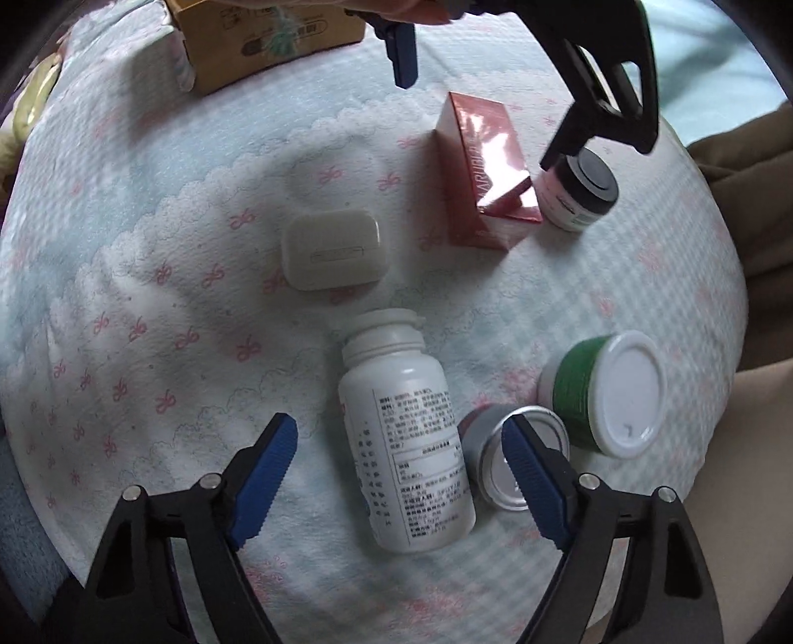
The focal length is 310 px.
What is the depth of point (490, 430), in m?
0.13
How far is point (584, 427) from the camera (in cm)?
13.2
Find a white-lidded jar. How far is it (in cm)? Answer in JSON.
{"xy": [403, 437], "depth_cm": 11.6}
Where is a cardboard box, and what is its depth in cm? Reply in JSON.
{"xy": [491, 199], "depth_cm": 14.1}
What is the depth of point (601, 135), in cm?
9.3
